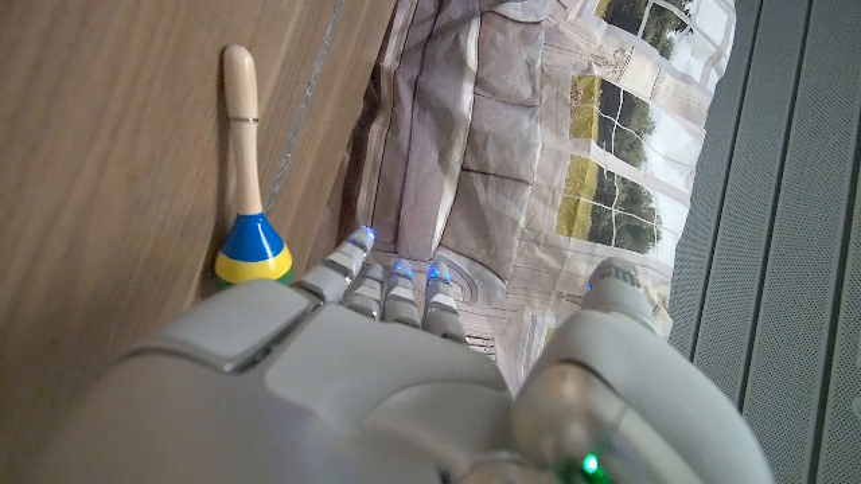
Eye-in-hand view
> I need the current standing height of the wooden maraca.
4.9 cm
